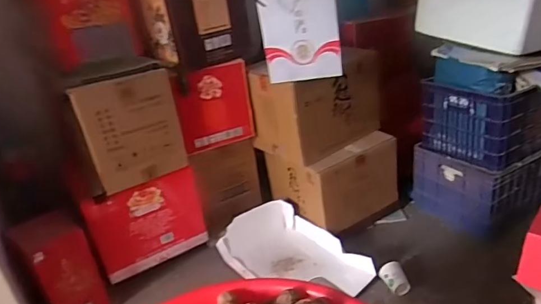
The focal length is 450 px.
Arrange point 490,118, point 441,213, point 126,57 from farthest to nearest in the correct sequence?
point 441,213
point 126,57
point 490,118

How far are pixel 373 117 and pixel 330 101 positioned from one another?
0.256m

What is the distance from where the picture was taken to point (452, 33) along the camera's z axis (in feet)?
4.061

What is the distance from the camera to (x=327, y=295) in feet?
2.179

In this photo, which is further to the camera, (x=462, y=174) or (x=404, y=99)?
(x=404, y=99)

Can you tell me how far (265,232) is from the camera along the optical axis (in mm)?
1509

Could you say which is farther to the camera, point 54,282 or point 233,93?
point 233,93

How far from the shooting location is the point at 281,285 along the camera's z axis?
27.88 inches

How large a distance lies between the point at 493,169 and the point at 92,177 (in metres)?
1.120

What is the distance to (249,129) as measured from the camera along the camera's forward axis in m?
1.509

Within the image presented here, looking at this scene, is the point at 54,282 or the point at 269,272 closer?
the point at 54,282

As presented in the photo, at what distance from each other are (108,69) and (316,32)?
582 millimetres

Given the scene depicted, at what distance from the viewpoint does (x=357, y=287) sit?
129.0cm

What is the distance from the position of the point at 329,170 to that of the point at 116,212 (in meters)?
0.632

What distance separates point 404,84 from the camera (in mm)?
1524

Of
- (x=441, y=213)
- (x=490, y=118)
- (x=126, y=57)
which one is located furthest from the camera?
(x=441, y=213)

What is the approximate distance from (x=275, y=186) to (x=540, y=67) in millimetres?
944

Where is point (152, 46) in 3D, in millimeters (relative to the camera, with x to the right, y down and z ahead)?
(-334, -304, 1390)

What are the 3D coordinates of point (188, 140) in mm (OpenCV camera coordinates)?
(-247, -33, 1439)

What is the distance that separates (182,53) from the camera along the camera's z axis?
4.377ft

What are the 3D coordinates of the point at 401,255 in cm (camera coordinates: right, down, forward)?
(44.1, 34.8, 142.9)

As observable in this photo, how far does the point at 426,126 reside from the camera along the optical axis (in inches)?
56.65

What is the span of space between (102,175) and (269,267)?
574 mm
